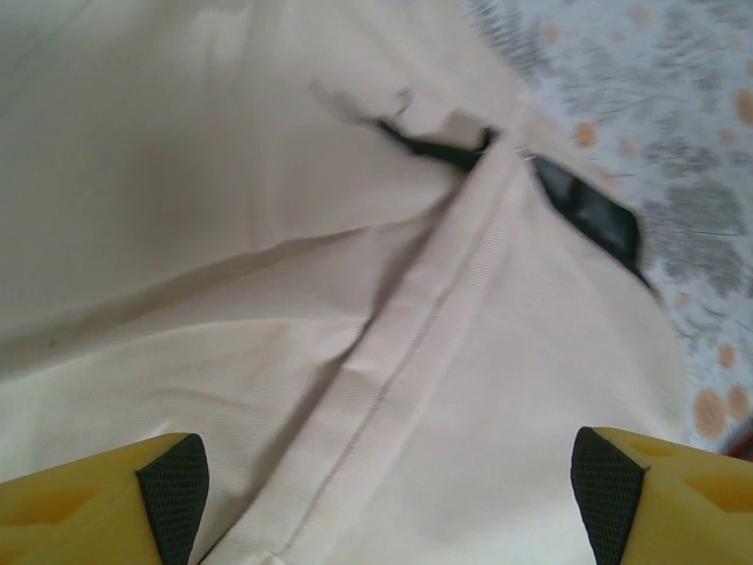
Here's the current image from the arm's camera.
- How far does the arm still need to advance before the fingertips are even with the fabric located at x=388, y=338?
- ~3.8 in
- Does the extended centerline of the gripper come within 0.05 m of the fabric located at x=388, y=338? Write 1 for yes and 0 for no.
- 1
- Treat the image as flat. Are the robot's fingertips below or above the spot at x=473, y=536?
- above
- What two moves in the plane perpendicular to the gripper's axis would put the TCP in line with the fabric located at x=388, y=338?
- right by 0.1 in and down by 1.4 in
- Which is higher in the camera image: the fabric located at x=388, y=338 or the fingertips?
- the fabric located at x=388, y=338
